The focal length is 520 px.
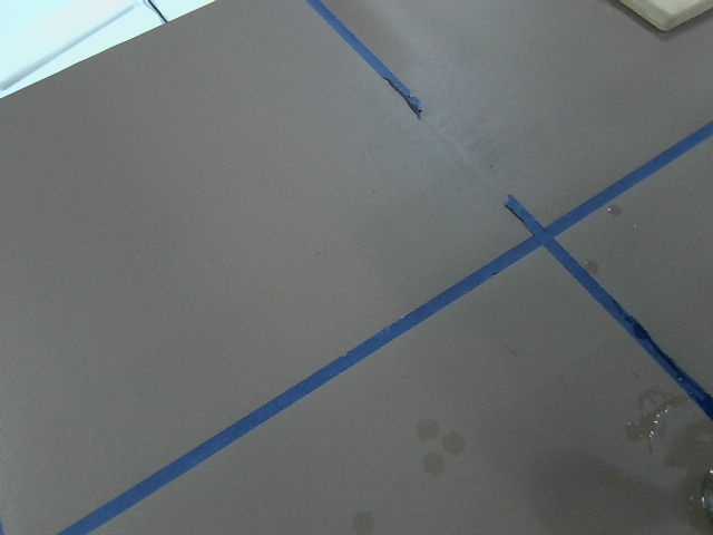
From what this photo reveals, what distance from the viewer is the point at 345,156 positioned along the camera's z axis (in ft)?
1.399

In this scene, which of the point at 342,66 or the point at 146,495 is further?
the point at 342,66

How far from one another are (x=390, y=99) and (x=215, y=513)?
0.346 m

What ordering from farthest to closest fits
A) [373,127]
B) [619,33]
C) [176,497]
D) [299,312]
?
[619,33], [373,127], [299,312], [176,497]

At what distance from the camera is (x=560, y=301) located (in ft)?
1.160

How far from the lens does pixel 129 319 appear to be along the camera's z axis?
0.372 meters

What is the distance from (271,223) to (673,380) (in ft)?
0.968

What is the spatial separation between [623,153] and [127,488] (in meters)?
0.427

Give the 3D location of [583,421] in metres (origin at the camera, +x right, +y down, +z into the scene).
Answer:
(0.138, 0.093, 0.316)

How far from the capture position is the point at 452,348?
34.4 cm

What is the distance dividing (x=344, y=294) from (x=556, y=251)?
0.155 m

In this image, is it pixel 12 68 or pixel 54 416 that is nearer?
pixel 54 416

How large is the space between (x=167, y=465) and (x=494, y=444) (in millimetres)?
202

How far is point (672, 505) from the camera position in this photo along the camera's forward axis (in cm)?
29.2

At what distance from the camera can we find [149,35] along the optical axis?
20.30 inches

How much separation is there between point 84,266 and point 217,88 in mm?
199

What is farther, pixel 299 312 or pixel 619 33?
pixel 619 33

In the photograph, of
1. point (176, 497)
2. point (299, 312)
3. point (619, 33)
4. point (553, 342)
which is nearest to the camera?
point (176, 497)

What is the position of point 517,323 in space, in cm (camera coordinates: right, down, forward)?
(10.8, 3.6, 34.9)

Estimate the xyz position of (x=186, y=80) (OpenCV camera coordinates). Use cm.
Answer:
(-15.9, -17.6, 48.2)

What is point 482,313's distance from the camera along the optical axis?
0.354 meters

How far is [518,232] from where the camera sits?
38.1 centimetres

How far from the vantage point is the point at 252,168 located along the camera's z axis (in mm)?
427
